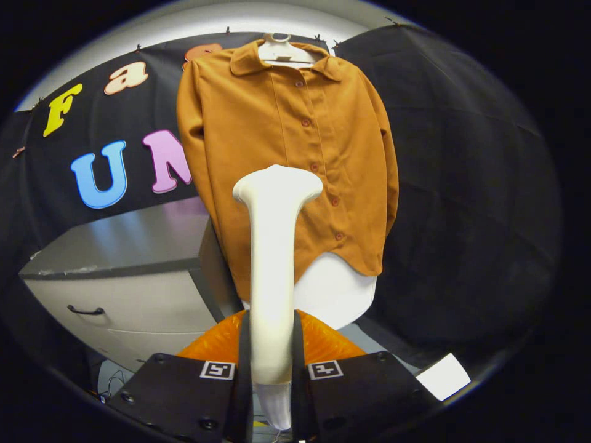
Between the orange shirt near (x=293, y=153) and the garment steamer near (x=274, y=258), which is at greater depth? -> The orange shirt, I'd say.
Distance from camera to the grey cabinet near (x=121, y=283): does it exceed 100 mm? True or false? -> True
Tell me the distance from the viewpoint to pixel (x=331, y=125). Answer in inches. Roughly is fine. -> 14 in or so.
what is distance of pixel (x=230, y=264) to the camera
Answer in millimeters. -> Roughly 366 mm from the viewpoint.
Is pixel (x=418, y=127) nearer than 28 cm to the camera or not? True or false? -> False
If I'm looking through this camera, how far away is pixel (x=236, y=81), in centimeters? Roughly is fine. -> Its depth is about 27 cm.
